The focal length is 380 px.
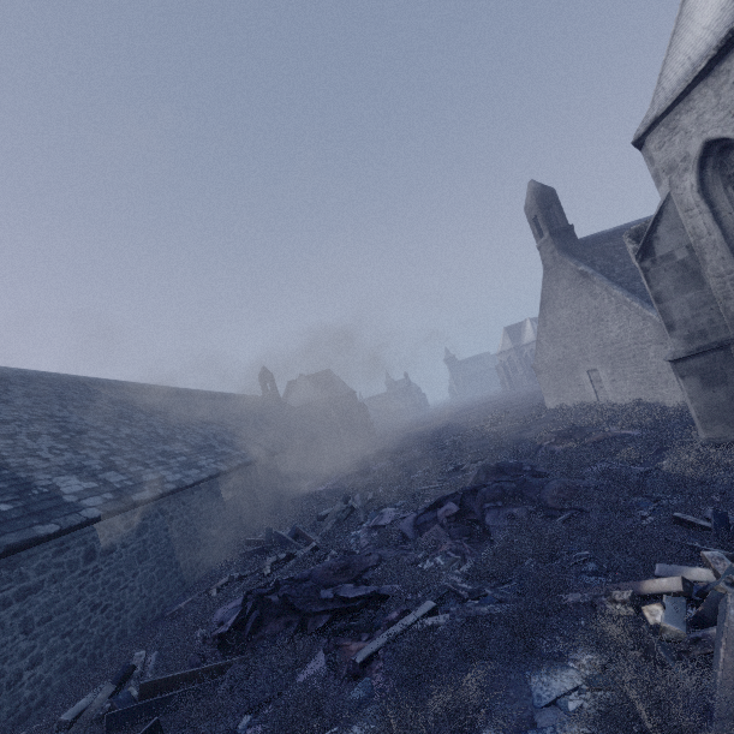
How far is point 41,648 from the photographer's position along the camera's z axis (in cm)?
667

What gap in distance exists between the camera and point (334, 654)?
5.33 meters

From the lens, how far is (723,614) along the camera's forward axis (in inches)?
133

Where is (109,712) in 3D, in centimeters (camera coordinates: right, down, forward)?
(-309, 417, 455)

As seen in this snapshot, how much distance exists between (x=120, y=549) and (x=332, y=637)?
6293 mm

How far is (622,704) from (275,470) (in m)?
19.8

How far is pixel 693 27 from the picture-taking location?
8288mm

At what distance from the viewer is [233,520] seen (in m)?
14.9

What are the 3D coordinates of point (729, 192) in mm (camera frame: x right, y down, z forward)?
(7608, -3647, 8166)

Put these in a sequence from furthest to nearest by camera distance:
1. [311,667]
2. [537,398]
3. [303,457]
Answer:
[537,398]
[303,457]
[311,667]

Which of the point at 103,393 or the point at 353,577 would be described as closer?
the point at 353,577

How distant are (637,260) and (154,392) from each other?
24036 mm

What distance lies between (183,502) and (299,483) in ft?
44.2

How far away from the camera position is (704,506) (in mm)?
5543

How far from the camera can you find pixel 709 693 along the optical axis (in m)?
2.96

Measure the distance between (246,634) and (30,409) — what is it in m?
11.1

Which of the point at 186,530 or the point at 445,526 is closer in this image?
the point at 445,526

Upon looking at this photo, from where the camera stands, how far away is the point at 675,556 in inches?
184

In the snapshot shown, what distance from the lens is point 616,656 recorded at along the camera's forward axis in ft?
11.9

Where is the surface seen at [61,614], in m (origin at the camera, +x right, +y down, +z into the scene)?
(-5.80, 4.71, 7.20)

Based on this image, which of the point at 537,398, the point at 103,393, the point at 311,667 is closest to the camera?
the point at 311,667

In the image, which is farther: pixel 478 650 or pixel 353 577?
pixel 353 577

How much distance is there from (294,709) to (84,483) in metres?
8.21
